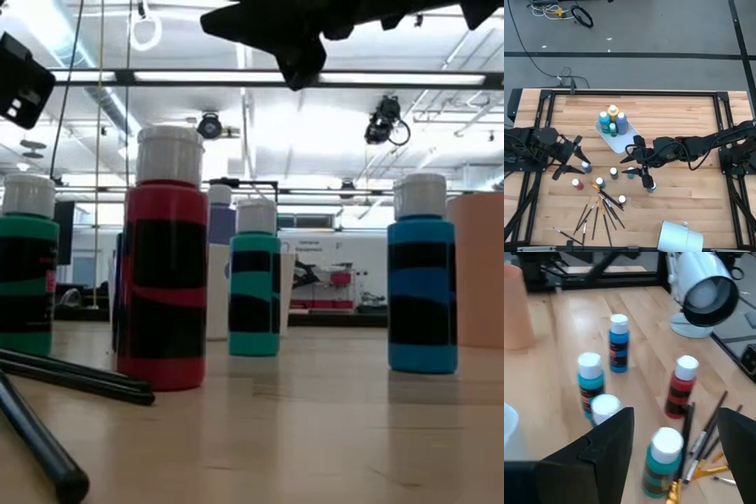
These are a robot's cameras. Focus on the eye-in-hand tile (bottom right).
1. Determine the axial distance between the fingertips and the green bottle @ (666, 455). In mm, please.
61 mm.
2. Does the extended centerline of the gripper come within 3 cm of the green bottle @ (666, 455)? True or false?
False.
